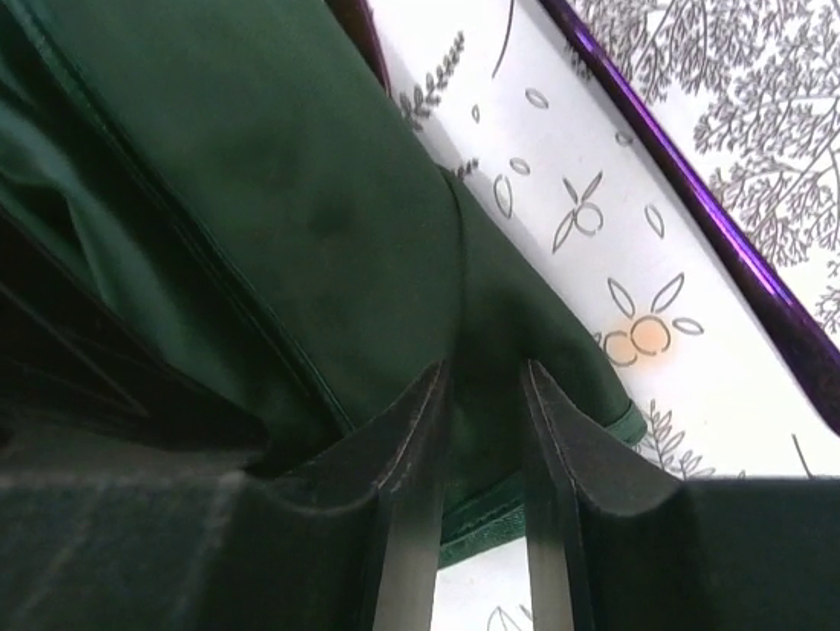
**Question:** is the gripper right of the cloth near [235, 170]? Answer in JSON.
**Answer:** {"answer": true}

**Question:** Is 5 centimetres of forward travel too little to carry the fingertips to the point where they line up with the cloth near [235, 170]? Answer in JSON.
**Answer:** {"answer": false}

